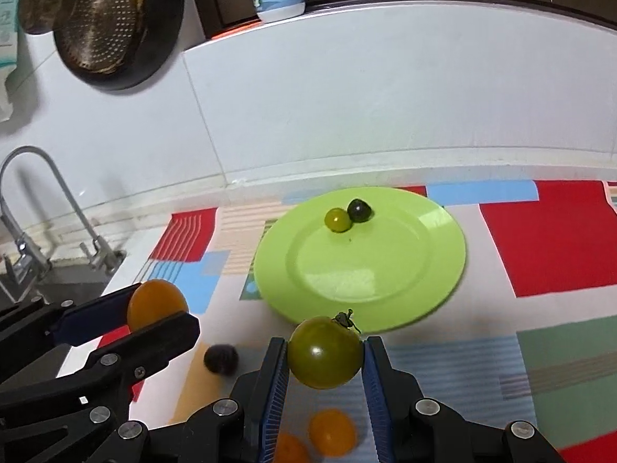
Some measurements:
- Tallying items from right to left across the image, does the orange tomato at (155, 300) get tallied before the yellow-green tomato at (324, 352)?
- no
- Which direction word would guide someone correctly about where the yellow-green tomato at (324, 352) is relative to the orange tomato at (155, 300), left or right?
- right
